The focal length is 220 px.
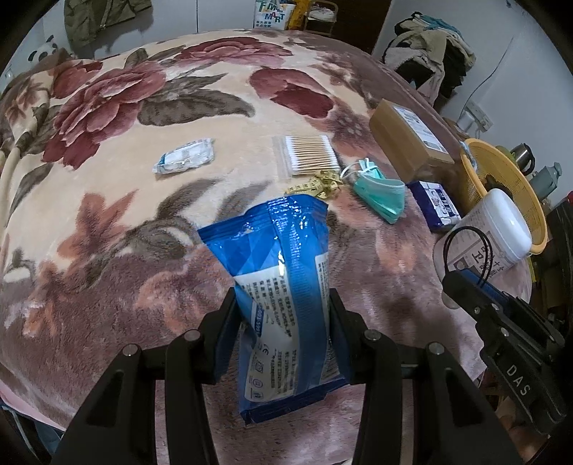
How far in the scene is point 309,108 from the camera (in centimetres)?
37.6

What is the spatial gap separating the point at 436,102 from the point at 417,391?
6.721 feet

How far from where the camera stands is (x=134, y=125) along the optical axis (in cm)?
35.1

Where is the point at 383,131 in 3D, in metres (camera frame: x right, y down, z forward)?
(0.192, -0.212, 0.367)

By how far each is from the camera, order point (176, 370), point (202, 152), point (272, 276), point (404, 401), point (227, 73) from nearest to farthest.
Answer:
point (176, 370) < point (272, 276) < point (404, 401) < point (202, 152) < point (227, 73)

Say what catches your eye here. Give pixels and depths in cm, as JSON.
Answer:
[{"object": "blue wet-wipe pack", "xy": [282, 272], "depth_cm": 8.6}, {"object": "yellow tape measure", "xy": [317, 184], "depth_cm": 27.9}, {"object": "small white packet", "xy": [184, 161], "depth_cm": 27.1}, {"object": "flowered blanket", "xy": [107, 221], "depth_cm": 24.0}]

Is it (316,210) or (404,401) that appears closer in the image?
(316,210)

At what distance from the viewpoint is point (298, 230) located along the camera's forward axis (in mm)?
90

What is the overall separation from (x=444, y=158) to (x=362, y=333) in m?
0.367

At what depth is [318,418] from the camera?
0.559 feet

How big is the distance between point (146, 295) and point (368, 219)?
295 mm

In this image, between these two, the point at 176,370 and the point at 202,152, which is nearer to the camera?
the point at 176,370

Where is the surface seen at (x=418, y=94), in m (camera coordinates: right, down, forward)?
(0.482, -0.526, 0.564)

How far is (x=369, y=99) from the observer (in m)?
0.449

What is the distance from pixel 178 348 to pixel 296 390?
0.065 meters

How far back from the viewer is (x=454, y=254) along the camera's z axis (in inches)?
9.12

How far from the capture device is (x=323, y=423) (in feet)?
0.550

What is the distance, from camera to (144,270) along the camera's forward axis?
0.714 feet
